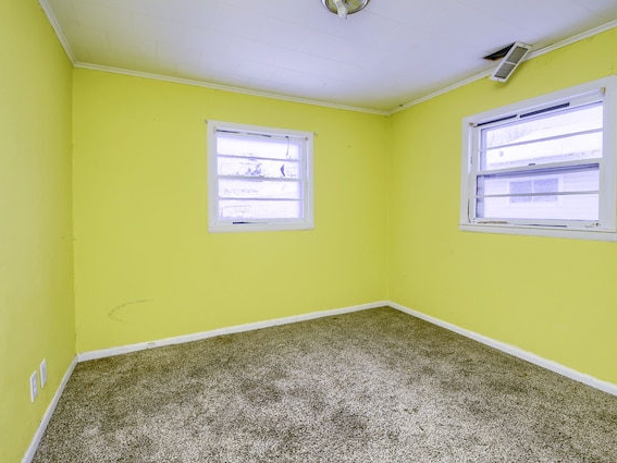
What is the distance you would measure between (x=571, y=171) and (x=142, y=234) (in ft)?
11.2

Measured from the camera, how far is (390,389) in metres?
2.24

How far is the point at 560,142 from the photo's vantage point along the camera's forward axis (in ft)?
7.97

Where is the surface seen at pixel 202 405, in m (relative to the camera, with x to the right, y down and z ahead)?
(-0.65, 1.08, 2.09)

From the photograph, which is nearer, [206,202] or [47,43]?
[47,43]

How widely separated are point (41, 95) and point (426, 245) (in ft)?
11.1

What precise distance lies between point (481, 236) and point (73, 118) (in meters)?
3.56

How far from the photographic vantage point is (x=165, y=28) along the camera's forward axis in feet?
7.27

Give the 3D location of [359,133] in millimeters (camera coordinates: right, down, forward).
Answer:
(609, -1156, 3914)

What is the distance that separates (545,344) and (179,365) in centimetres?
283

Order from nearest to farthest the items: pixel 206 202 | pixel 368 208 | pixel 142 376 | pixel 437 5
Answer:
pixel 437 5 < pixel 142 376 < pixel 206 202 < pixel 368 208

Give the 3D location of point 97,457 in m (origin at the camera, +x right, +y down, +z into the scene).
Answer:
(-1.03, 1.10, 1.67)

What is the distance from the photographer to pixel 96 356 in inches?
109

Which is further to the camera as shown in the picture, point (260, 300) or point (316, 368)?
point (260, 300)

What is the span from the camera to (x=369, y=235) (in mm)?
4048

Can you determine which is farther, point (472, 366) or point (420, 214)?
point (420, 214)

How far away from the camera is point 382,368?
2.54 metres

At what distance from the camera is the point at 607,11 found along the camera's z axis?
6.38ft

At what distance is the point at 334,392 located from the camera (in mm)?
2218

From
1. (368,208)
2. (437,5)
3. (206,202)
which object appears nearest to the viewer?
(437,5)

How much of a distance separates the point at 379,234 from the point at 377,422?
8.19 feet

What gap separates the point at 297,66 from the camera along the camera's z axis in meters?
2.75

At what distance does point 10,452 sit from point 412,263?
135 inches
